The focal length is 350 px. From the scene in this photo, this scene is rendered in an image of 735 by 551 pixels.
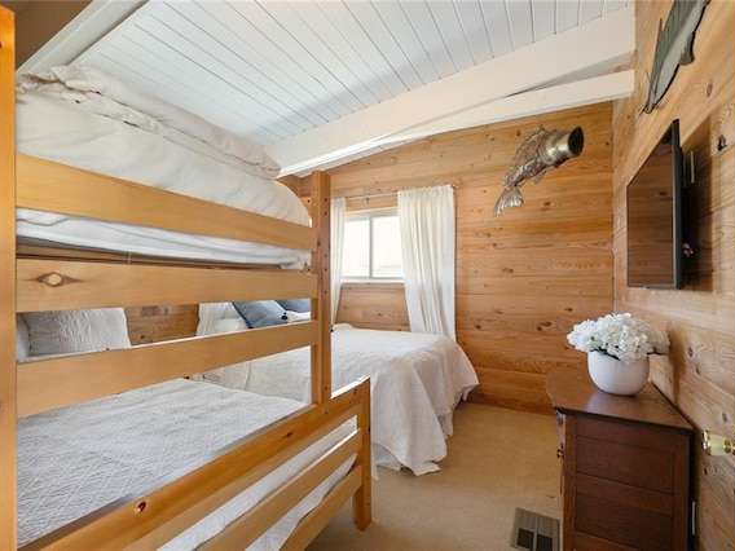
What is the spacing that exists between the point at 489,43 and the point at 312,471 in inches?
98.8

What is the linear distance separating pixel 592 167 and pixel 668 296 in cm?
184

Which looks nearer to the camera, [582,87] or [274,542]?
[274,542]

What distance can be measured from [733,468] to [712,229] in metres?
0.69

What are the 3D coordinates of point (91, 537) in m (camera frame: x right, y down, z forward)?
(-0.53, 0.50, 0.64)

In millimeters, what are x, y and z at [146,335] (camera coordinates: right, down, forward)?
(-1842, 501, 2821)

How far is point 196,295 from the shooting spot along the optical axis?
0.84m

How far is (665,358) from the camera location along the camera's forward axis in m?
1.62

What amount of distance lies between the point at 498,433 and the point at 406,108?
2564mm

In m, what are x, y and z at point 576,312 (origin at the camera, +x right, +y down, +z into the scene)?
(1.76, 0.31, 3.07)

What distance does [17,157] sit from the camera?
0.54m

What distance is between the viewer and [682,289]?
1.38 m

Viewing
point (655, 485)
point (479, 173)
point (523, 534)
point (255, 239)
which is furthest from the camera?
point (479, 173)

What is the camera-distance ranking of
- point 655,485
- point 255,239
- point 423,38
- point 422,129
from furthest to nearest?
point 422,129 → point 423,38 → point 655,485 → point 255,239

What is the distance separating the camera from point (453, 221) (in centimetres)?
351

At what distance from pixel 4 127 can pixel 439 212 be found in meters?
3.33

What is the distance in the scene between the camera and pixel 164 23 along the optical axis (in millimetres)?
1763

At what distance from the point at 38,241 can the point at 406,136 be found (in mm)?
2579

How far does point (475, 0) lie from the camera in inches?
73.3

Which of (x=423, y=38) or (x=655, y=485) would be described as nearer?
(x=655, y=485)

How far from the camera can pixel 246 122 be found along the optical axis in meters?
2.82

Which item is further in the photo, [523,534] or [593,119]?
[593,119]

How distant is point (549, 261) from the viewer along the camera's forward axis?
3179mm
